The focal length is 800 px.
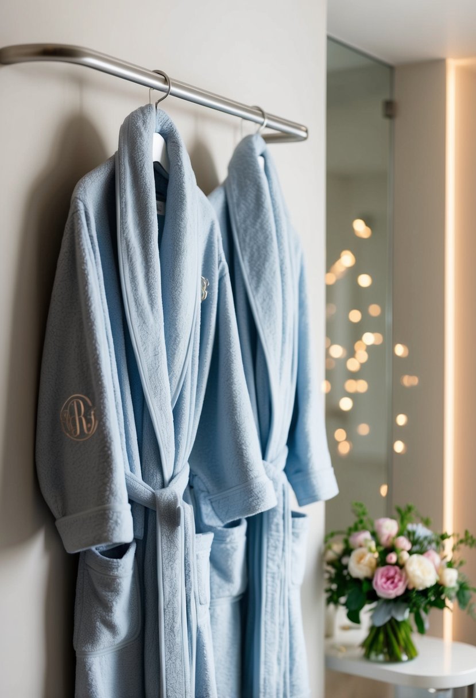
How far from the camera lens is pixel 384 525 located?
2055mm

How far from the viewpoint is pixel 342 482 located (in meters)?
2.45

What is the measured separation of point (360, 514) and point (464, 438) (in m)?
0.71

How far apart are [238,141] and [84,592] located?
100 cm

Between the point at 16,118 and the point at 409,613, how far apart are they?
1.48 meters

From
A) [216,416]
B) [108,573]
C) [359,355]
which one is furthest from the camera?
[359,355]

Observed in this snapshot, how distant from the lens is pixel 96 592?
1277 mm

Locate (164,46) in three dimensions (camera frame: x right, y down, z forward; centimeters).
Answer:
(-14, -58, 152)

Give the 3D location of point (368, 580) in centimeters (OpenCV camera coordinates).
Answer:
(32, 57, 198)

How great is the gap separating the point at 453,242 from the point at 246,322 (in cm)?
123

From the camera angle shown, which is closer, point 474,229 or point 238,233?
point 238,233

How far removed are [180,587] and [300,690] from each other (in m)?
0.55

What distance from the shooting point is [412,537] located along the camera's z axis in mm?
2078

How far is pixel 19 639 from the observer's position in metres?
1.25

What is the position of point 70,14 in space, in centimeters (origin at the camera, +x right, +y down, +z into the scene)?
(-28, -55, 132)

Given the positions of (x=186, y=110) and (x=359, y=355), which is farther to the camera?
(x=359, y=355)

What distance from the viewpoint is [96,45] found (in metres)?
1.37

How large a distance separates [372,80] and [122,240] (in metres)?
1.57

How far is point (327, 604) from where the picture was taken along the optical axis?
2.07 meters

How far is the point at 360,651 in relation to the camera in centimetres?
211

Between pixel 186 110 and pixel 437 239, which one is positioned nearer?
pixel 186 110

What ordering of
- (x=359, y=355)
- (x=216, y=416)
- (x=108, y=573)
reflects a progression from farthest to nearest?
(x=359, y=355) > (x=216, y=416) > (x=108, y=573)

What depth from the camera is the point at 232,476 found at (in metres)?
1.49
